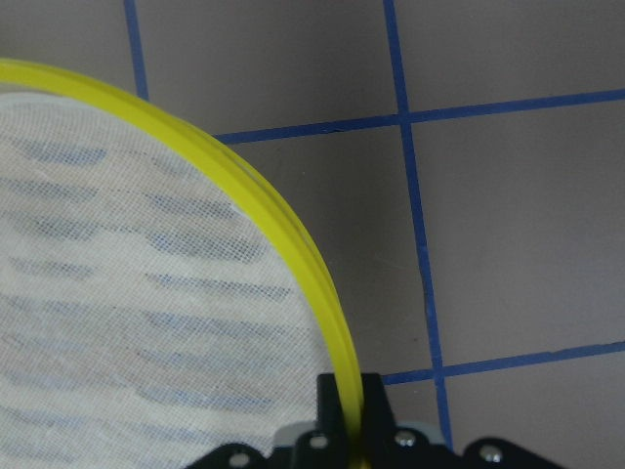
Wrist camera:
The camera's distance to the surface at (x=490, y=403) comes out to 425 mm.
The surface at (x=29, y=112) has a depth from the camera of 145 mm.
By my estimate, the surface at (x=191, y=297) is 161 mm from the camera.
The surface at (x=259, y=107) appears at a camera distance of 415 mm.
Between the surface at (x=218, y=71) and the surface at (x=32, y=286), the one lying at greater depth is the surface at (x=218, y=71).
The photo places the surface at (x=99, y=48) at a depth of 408 mm.
